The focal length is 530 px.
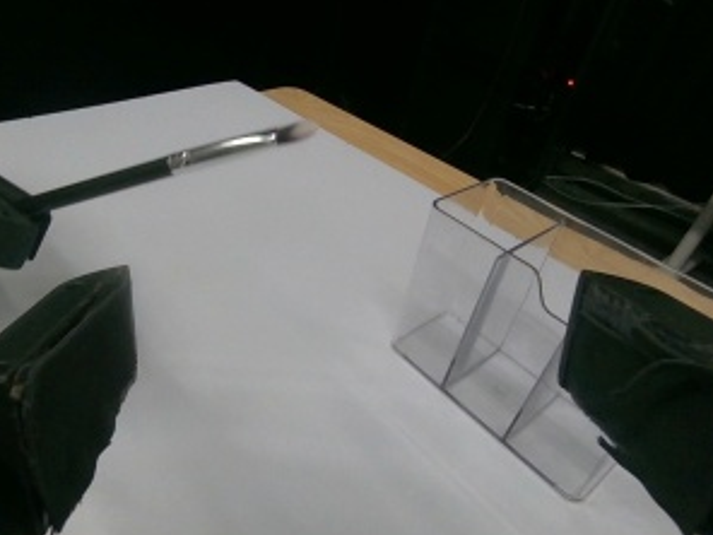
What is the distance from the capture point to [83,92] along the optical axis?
3.423ft

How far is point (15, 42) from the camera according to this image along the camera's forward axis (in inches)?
35.02

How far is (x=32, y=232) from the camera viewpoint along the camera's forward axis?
0.187 m

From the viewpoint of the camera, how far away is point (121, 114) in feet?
1.690

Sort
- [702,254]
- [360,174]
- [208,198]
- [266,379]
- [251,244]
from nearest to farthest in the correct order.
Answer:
[266,379] → [251,244] → [208,198] → [360,174] → [702,254]

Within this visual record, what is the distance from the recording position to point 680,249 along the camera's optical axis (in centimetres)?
158.4

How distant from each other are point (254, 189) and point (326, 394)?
21.9 cm

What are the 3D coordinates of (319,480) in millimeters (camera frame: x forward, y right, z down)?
(246, -18, 101)

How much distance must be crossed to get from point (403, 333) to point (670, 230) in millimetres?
1834

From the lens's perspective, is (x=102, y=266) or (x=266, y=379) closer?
(x=266, y=379)

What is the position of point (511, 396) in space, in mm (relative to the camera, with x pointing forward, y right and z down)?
(268, 75, 64)

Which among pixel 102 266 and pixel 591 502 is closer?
pixel 591 502

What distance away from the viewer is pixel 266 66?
1470 millimetres

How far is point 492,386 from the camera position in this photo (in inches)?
10.82

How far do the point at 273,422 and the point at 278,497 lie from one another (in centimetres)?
4.0

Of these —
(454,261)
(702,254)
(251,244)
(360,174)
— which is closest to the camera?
(454,261)

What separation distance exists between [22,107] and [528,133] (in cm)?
148.0

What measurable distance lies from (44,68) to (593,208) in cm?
169.7

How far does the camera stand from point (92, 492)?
0.716ft

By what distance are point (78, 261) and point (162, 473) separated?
0.172 metres

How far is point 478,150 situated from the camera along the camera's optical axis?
5.461 ft

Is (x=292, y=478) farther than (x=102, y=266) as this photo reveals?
No

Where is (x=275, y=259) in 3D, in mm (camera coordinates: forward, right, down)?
(373, -59, -6)
